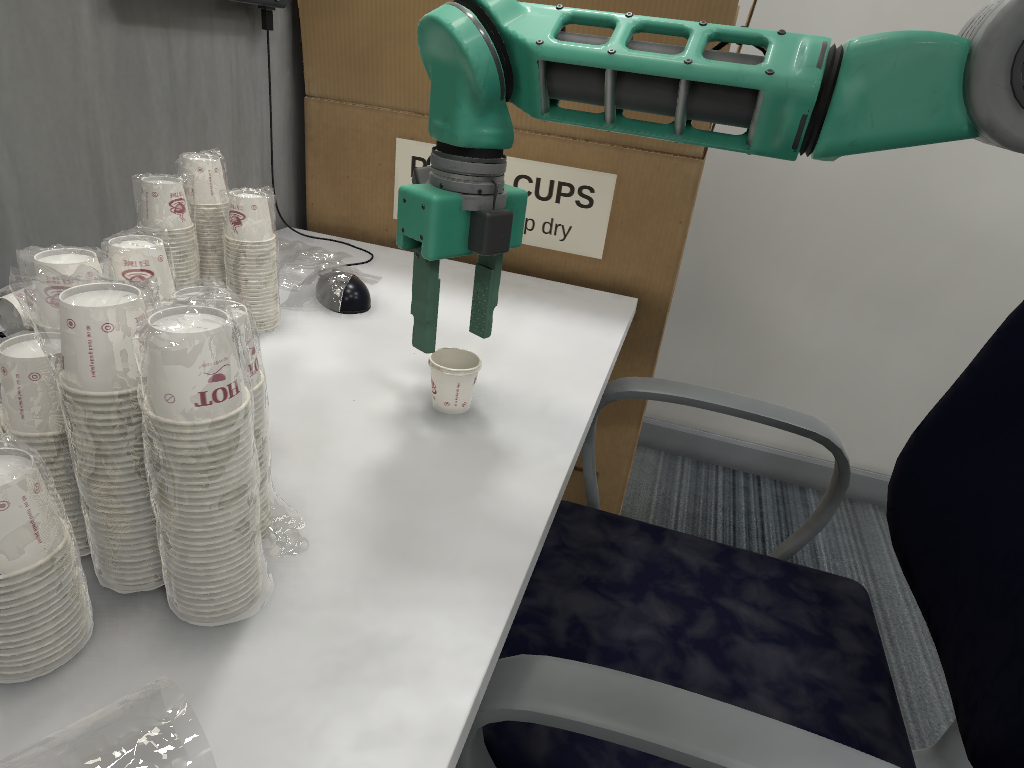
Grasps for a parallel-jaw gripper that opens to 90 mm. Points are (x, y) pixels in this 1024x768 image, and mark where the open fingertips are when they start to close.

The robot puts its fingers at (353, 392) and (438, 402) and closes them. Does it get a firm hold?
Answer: No

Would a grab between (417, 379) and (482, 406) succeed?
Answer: Yes

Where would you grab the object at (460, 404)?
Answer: [[410, 391], [493, 399]]

